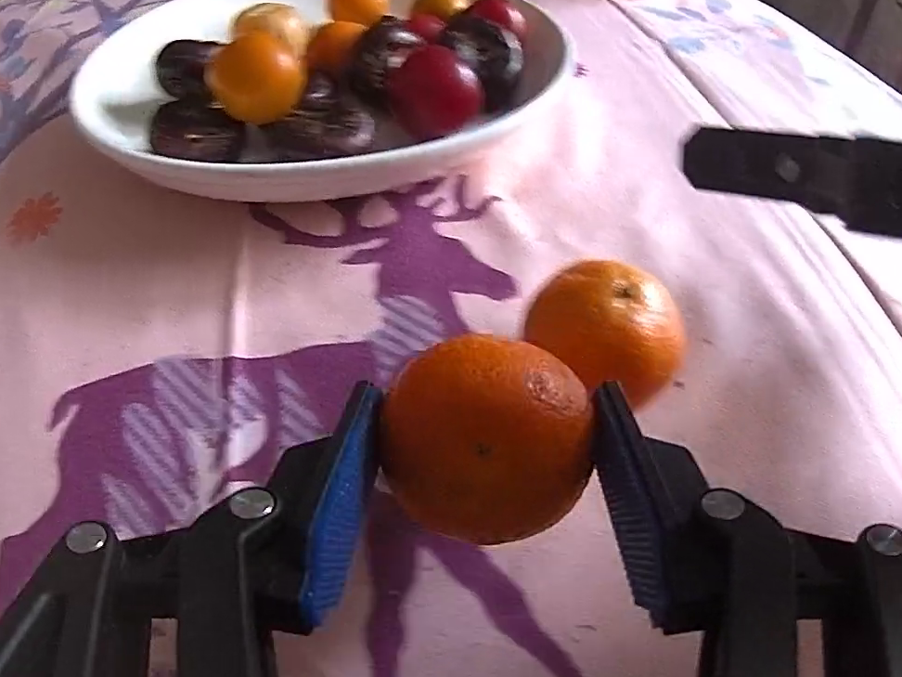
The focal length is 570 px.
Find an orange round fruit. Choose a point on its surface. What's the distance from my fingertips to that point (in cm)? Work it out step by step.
Where the fingertips would meet: pixel (483, 404), depth: about 13.1 cm
Orange round fruit: pixel (484, 422), depth: about 10.1 cm
Forward = object depth - fingertip depth = 10.1 - 13.1 = -3.0 cm
Right of the fingertips: about 0.0 cm
Down from the fingertips: about -0.5 cm
Total distance = sqrt(forward^2 + right^2 + down^2) = sqrt((-3.0)^2 + 0.0^2 + (-0.5)^2) = 3.0 cm
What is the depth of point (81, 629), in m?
0.046
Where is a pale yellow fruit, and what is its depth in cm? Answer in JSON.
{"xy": [258, 15], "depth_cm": 26.7}
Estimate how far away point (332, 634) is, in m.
0.112
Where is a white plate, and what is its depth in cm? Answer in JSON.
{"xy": [113, 95], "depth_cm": 24.0}
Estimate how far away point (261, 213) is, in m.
0.214
